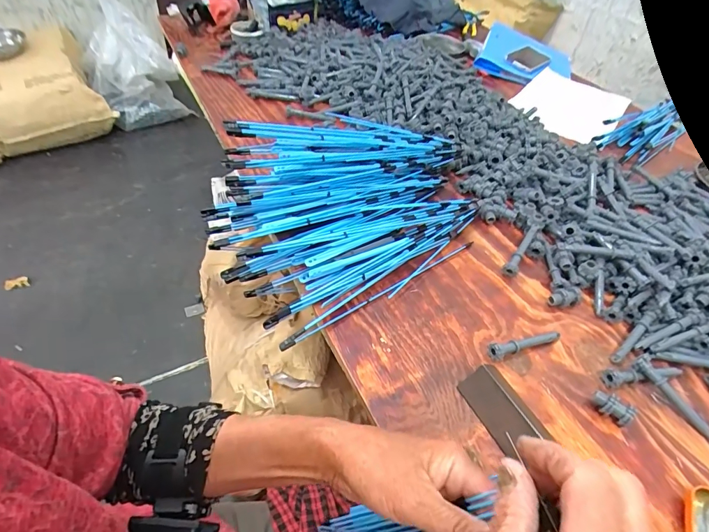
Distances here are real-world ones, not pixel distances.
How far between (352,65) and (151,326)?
115.5 cm

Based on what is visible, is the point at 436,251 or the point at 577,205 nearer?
the point at 436,251

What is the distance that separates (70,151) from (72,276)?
3.784 feet

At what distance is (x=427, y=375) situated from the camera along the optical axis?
447 millimetres

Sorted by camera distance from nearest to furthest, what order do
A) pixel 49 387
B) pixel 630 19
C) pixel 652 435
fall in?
pixel 49 387 < pixel 652 435 < pixel 630 19

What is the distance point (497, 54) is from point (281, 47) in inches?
22.62

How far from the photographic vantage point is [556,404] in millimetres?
437

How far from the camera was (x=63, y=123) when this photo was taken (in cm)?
223.7

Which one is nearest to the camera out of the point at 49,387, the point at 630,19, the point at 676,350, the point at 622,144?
the point at 49,387

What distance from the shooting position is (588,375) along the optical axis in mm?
462

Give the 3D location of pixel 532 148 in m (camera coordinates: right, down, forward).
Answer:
(0.319, -0.211, 0.733)

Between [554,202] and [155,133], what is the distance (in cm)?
247.2

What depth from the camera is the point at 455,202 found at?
1.965ft

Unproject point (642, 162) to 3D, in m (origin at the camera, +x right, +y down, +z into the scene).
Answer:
(0.582, -0.209, 0.825)

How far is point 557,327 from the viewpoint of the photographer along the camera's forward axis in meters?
0.510

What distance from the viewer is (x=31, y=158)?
7.391ft

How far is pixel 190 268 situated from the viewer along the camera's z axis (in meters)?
1.539

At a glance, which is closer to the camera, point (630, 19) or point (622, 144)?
point (622, 144)

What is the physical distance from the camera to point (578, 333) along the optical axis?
0.509 metres

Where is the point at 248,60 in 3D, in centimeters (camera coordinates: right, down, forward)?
(-28.0, -54.4, 108.0)

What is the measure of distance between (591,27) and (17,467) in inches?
104.21

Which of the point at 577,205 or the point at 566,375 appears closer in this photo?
the point at 566,375

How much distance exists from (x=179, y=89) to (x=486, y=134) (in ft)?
7.671
